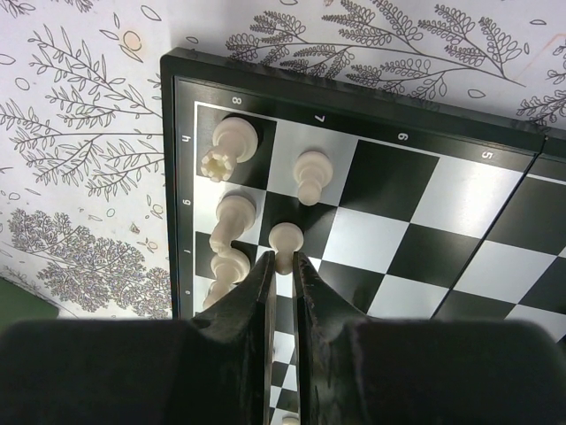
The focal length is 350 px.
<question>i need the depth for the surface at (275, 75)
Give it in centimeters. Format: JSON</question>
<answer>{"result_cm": 12.7}</answer>
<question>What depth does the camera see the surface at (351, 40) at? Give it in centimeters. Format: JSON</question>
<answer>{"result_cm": 12.7}</answer>
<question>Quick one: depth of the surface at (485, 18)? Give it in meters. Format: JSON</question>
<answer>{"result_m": 0.117}</answer>
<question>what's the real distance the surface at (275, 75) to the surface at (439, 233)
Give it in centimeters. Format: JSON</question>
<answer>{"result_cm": 9.4}</answer>
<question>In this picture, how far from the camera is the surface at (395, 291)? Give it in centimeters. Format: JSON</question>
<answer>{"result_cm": 17.3}</answer>
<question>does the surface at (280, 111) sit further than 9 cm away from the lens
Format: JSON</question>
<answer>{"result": true}</answer>
